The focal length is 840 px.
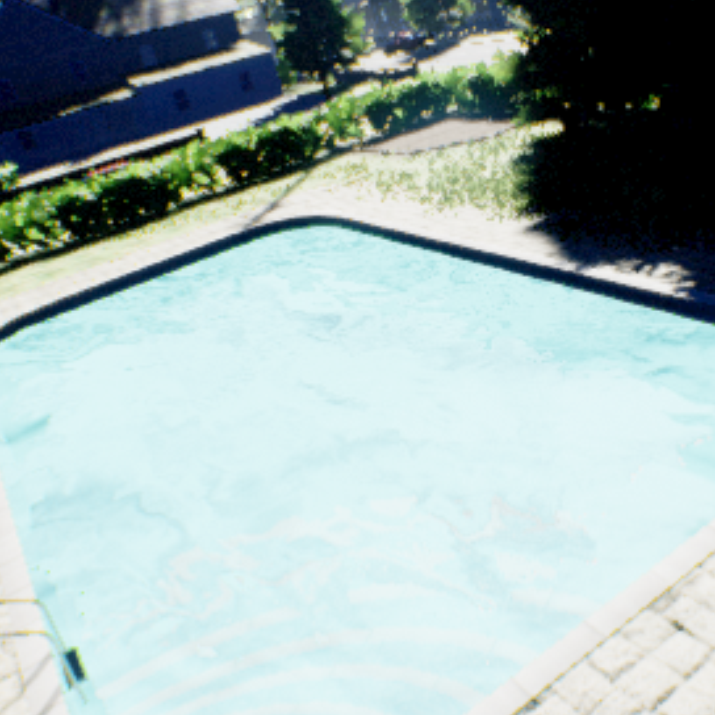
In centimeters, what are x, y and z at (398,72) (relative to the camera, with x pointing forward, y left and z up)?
(5243, -278, 1831)

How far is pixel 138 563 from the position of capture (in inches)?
623

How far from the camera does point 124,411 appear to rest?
23.7m

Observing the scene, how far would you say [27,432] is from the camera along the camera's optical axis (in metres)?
23.9

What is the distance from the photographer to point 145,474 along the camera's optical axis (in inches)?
762

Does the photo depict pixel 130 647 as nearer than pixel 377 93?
Yes

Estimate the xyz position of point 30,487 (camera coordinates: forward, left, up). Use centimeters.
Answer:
(2089, 714, -279)

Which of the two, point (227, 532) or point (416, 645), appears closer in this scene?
point (416, 645)

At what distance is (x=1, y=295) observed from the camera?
89.0 ft

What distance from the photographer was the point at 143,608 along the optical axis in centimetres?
1442

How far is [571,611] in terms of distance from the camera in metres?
10.3

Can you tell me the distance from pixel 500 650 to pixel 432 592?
2069 millimetres

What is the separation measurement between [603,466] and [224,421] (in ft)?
33.1

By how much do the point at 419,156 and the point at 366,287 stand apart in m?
6.87

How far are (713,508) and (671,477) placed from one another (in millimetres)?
1075

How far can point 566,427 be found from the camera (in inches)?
585

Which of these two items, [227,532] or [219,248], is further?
[219,248]

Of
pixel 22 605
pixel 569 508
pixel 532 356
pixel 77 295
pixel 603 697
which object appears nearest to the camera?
pixel 603 697

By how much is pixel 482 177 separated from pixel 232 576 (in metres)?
14.2

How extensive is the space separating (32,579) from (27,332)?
13.0m

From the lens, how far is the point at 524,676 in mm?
7318

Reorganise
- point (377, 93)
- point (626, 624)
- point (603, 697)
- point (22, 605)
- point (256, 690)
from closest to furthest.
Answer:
point (603, 697)
point (626, 624)
point (256, 690)
point (22, 605)
point (377, 93)

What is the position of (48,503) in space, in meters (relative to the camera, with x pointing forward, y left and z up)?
(19.67, 6.34, -2.97)
